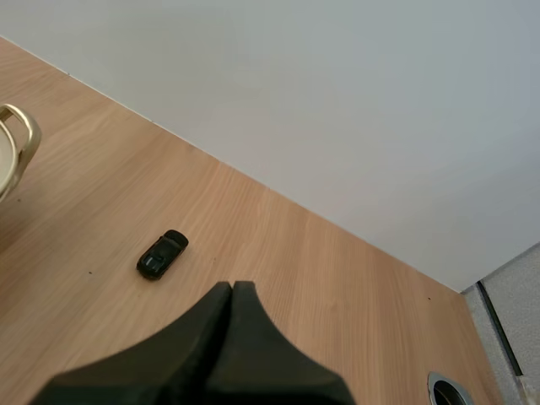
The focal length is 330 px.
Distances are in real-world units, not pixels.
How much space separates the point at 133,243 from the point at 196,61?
0.838 ft

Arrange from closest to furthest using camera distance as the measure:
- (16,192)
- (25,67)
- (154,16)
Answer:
(16,192) → (154,16) → (25,67)

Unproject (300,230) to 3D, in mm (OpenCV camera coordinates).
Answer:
(43, 38, 494)

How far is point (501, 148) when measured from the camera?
42.9cm

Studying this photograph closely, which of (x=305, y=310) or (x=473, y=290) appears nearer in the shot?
(x=305, y=310)

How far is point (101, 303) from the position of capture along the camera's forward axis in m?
0.288

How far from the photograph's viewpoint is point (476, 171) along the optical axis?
1.485ft

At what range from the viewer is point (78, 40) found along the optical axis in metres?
0.451

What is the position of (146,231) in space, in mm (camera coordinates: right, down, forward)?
(-139, 29, 362)

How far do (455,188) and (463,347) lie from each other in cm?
24.1

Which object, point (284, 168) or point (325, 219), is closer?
point (284, 168)

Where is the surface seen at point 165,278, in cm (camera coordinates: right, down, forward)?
(-10.9, 7.4, 33.5)

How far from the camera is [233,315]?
88mm

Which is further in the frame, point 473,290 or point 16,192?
point 473,290

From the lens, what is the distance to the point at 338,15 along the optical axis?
1.229 ft

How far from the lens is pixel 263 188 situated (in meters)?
0.523

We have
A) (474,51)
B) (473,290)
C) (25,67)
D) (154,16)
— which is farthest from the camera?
(473,290)

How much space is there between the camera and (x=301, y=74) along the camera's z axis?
16.56 inches

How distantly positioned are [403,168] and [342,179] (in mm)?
89

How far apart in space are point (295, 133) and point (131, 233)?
0.845 ft

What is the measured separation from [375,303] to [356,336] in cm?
7.7

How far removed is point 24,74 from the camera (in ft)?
1.447

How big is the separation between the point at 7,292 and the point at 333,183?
1.338 feet
